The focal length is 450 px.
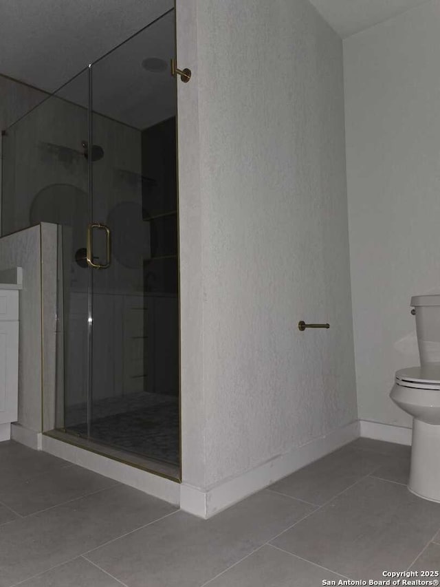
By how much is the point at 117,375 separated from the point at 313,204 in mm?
1334

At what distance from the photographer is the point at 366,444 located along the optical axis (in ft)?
7.93

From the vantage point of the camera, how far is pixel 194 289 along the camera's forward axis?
1662 mm

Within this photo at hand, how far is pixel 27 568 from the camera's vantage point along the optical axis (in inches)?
50.6

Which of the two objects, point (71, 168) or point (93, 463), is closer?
point (93, 463)

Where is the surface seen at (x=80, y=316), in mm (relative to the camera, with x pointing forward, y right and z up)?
(2381, -732, -119)

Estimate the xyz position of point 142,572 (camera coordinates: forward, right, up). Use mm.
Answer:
(1247, -213, -769)

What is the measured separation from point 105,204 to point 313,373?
1.36 metres

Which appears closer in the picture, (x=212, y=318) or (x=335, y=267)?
(x=212, y=318)

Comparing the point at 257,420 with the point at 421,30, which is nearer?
the point at 257,420

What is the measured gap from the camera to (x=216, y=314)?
5.51ft

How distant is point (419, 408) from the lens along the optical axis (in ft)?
5.64

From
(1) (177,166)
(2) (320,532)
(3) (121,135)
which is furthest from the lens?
(3) (121,135)

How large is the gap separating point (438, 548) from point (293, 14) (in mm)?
2351

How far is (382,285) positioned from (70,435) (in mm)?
1852

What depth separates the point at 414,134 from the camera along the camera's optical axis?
241 centimetres

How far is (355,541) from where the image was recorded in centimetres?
141

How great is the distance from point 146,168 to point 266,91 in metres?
0.68

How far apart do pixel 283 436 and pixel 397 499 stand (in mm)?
505

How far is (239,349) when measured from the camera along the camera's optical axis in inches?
70.1

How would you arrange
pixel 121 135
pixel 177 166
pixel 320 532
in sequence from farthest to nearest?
pixel 121 135 > pixel 177 166 > pixel 320 532

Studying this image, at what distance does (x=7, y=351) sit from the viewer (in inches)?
101

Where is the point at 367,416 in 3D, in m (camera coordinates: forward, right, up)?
(2.56, 0.83, -0.70)
